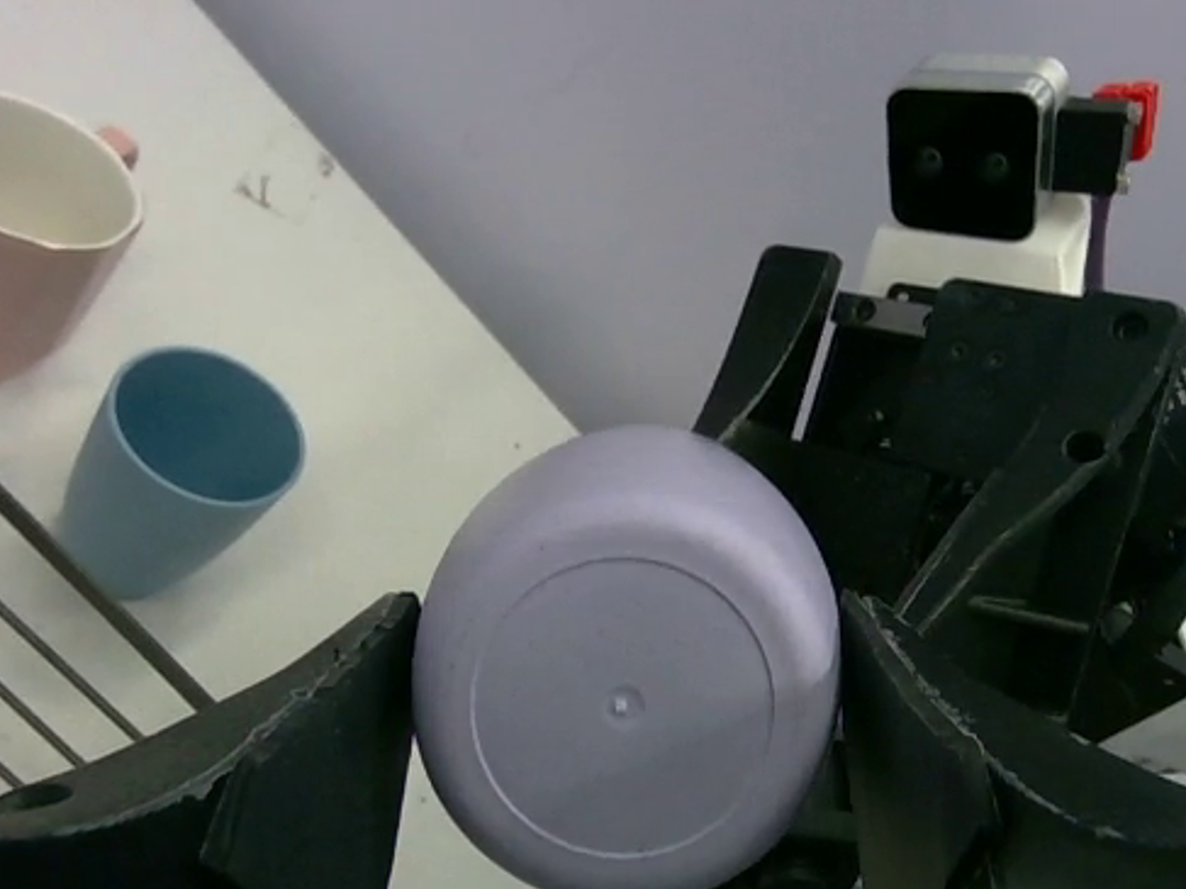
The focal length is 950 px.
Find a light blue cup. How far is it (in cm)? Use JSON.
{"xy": [191, 451], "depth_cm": 42.6}
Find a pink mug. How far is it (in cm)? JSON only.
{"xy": [13, 203], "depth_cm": 40.7}
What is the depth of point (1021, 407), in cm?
22.7
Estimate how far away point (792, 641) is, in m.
0.121
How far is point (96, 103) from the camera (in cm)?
57.3
